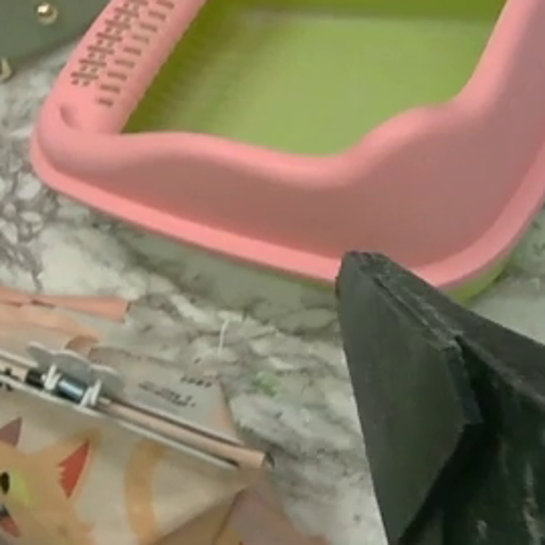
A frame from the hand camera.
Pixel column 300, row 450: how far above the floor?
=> about 0.0 centimeters
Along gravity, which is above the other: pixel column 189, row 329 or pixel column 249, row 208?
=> pixel column 249, row 208
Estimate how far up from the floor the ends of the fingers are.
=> about 32.4 centimeters
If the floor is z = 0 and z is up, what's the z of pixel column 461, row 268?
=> about 8.3 centimeters
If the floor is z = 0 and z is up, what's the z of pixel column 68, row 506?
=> about 11.5 centimeters
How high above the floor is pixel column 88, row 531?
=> about 10.8 centimeters
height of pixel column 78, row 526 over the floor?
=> about 10.9 centimeters
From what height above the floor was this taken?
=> about 43.6 centimeters
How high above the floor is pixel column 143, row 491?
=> about 11.5 centimeters
